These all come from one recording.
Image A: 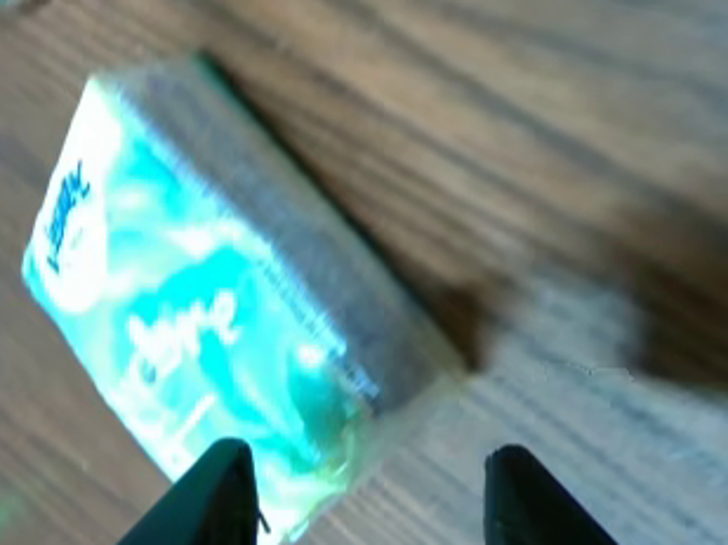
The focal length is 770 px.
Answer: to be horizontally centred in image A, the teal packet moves right.
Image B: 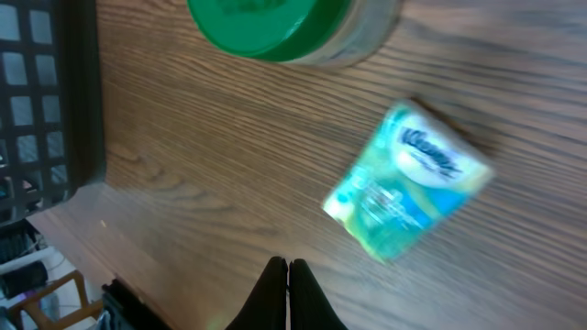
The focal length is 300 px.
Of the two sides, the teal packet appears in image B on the right.
